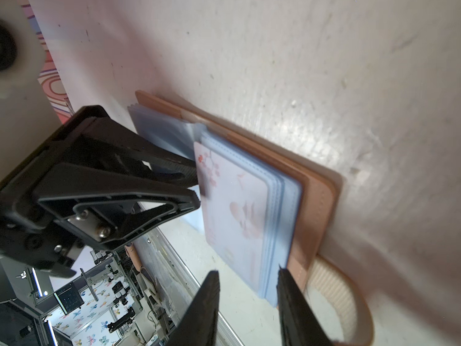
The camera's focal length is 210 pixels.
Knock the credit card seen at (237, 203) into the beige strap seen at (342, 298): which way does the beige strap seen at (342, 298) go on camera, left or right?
right

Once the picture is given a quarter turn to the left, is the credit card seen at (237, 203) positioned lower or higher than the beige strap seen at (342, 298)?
lower

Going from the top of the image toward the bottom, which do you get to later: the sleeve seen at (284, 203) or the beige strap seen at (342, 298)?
the beige strap

